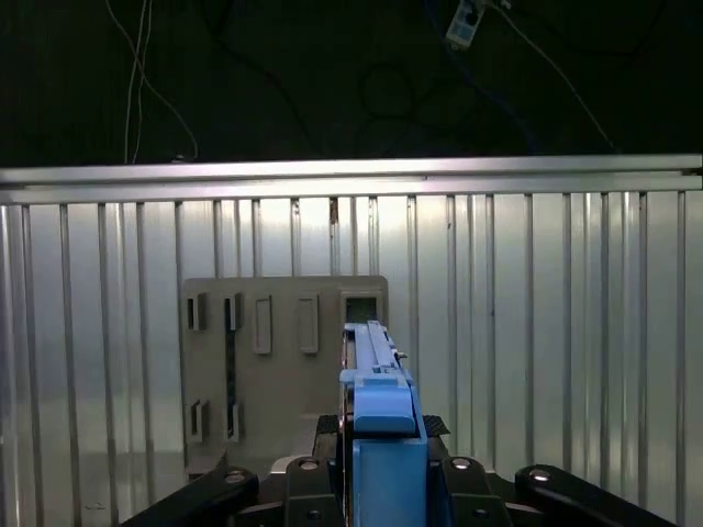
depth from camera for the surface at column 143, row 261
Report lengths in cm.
44.6 cm

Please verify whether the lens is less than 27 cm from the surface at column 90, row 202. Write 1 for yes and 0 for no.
0

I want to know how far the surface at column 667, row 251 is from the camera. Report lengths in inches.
17.5 in

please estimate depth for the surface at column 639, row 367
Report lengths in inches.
17.6 in

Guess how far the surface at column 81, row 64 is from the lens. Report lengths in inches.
49.9 in

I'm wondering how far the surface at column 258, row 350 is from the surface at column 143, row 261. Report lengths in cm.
15.2 cm

